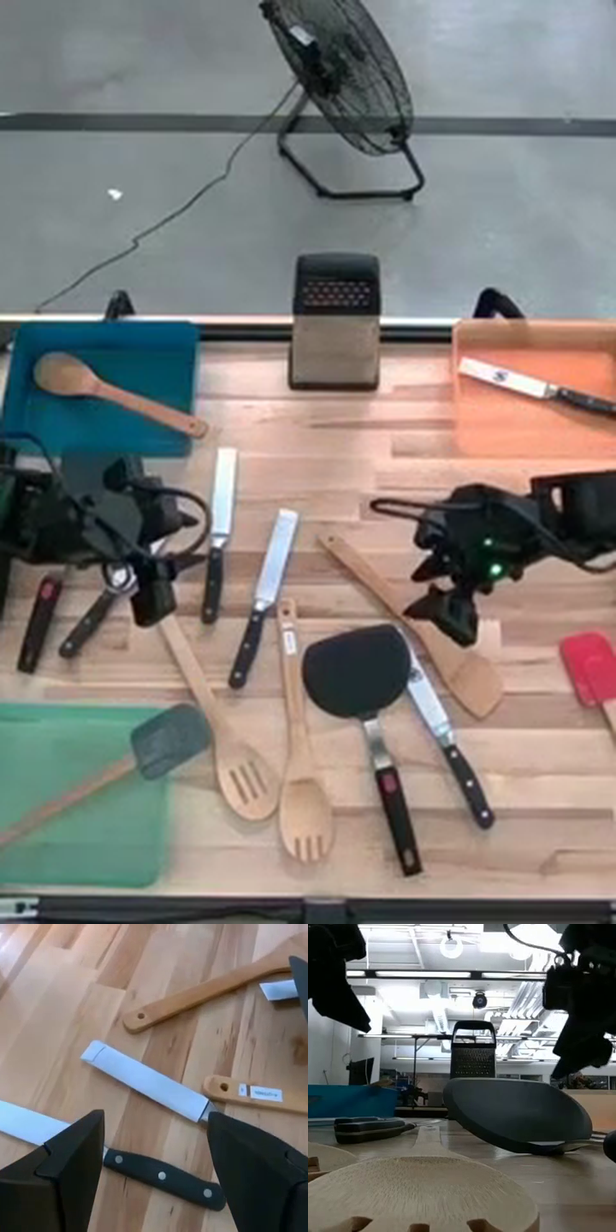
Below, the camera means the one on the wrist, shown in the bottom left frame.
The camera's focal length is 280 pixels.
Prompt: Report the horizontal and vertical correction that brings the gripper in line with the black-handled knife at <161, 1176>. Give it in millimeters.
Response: 13 right, 90 down

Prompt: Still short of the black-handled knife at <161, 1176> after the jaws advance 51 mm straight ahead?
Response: Yes

